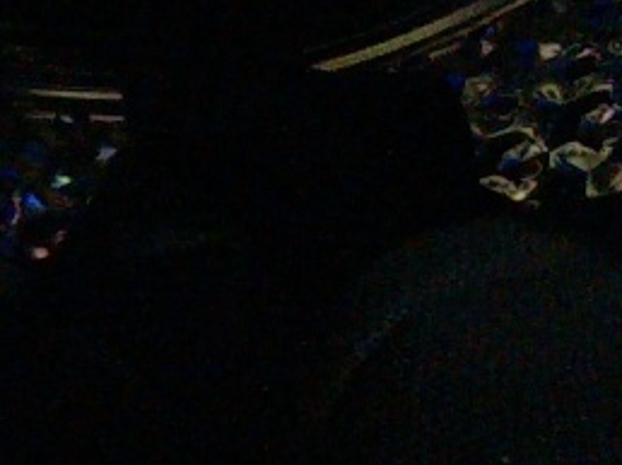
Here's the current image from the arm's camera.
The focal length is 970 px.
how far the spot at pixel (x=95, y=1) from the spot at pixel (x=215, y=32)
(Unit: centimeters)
Roughly 5.8 cm
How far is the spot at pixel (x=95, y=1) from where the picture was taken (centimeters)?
Roughly 44.5 cm
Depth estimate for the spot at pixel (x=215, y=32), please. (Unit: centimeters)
Roughly 47.0 cm
